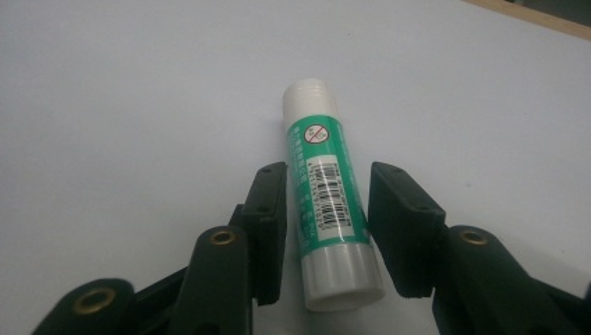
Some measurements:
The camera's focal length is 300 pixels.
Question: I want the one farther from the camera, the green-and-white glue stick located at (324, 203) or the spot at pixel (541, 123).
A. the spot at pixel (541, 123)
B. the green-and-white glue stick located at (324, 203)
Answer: A

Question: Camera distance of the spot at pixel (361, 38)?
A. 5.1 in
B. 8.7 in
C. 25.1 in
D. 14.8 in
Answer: B

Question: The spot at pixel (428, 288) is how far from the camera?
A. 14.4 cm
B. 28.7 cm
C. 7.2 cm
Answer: C

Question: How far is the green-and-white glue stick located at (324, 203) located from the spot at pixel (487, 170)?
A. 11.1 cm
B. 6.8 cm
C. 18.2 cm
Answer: A

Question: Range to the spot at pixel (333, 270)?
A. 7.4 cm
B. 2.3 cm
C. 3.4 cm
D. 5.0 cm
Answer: A

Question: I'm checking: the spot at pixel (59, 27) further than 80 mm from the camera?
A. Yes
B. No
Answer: A

